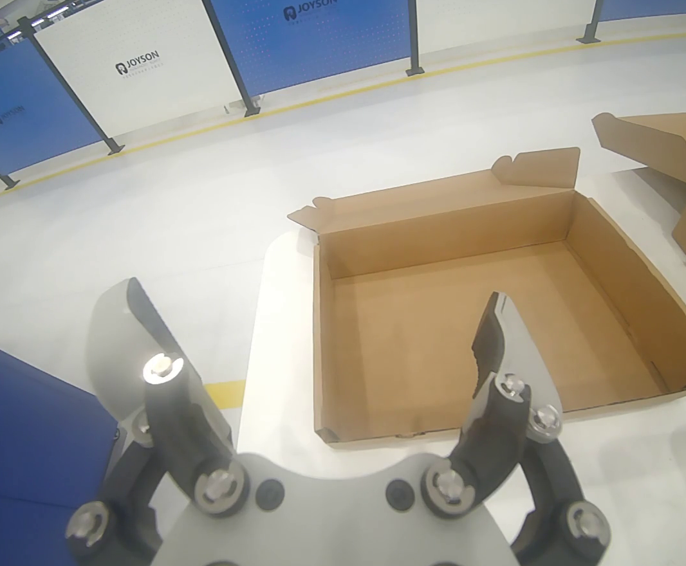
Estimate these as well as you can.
Input: Determine whether point (x=581, y=60) is located at a distance greater than 0.94 meters from the camera.
A: Yes
B: No
Output: A
Input: Estimate, in the real 3D scene, the distance from point (x=290, y=206) to point (x=581, y=60).
A: 2.51 meters
B: 1.14 meters
C: 1.69 meters
Output: A
Input: Compute the depth of point (x=213, y=241) in camera coordinates.
A: 0.43 meters
B: 1.73 meters
C: 0.87 meters
D: 0.22 meters
Output: B
Input: which one is more distant point (x=483, y=139) or point (x=54, y=440)
A: point (x=54, y=440)
B: point (x=483, y=139)
Output: B
Input: From the camera's point of view, which is nearer: point (x=290, y=206) or point (x=42, y=467)?
A: point (x=42, y=467)
B: point (x=290, y=206)
Output: A
Input: Say whether point (x=160, y=28) is located less than 1 meter from the camera that shot this.
A: Yes
B: No
Output: B
Input: How far is point (x=483, y=139) from point (x=42, y=467)?
A: 1.15 meters
B: 4.98 meters
C: 2.39 meters
Output: C
